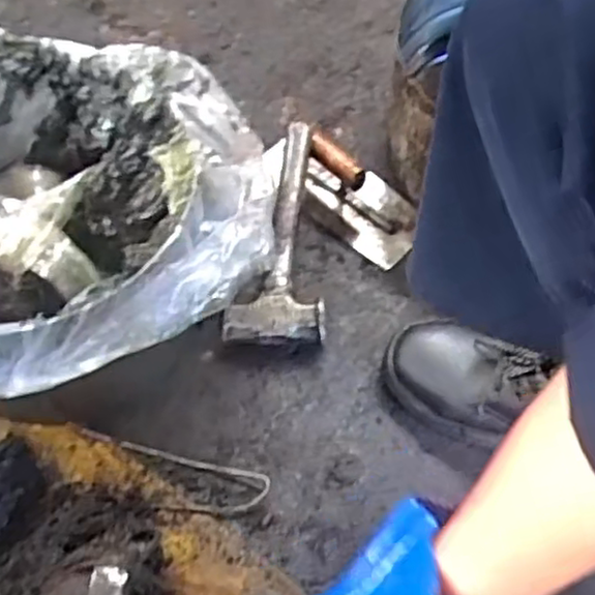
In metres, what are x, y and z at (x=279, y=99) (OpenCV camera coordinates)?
(-0.020, -0.234, 0.901)

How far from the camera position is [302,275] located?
766mm

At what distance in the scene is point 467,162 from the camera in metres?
0.389

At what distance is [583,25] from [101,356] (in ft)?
1.336

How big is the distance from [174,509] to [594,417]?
419 mm

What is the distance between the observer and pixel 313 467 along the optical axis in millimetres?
658

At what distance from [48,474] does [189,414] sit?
130 mm

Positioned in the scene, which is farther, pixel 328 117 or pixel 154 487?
pixel 328 117

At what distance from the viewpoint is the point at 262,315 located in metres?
0.697

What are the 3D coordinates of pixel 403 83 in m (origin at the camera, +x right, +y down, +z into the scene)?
(0.098, -0.198, 0.699)

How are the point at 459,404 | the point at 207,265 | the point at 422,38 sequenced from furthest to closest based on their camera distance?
the point at 422,38 → the point at 459,404 → the point at 207,265

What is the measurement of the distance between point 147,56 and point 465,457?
1.448 ft

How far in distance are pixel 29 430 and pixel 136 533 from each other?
0.473 feet

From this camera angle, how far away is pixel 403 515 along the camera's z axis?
427 millimetres

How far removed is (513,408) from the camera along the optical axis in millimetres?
601

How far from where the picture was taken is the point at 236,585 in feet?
1.975

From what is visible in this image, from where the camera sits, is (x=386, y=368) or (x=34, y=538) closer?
(x=34, y=538)

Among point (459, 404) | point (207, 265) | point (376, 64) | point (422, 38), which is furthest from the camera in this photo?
point (376, 64)

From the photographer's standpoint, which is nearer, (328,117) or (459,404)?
(459,404)

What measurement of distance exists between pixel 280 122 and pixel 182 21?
210mm

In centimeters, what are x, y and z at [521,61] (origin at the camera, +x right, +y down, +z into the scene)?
(8.0, -8.4, 26.8)

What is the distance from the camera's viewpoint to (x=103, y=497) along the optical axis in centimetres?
63.0

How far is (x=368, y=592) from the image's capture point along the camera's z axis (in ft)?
1.404
